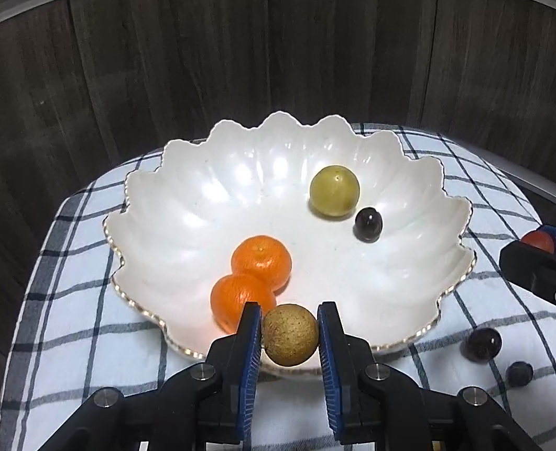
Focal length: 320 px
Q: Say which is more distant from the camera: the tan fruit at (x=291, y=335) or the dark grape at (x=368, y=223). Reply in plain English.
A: Of the tan fruit at (x=291, y=335) and the dark grape at (x=368, y=223), the one farther from the camera is the dark grape.
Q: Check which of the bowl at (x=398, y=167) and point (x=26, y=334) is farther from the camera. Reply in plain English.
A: Measured from the camera, the farther of the bowl at (x=398, y=167) and point (x=26, y=334) is the bowl at (x=398, y=167).
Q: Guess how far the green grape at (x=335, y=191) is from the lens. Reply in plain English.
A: Along the camera's viewing axis, the green grape at (x=335, y=191) is 282 mm out.
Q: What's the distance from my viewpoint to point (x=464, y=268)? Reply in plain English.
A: Point (x=464, y=268) has a depth from the camera of 177 mm.
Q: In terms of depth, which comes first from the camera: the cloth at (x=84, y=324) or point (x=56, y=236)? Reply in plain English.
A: Comparing the cloth at (x=84, y=324) and point (x=56, y=236), the smaller distance from the camera belongs to the cloth at (x=84, y=324).
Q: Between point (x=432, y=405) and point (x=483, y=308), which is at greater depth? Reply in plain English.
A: Measured from the camera, the farther of point (x=432, y=405) and point (x=483, y=308) is point (x=483, y=308).
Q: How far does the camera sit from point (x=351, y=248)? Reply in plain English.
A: In camera coordinates, point (x=351, y=248) has a depth of 274 mm.
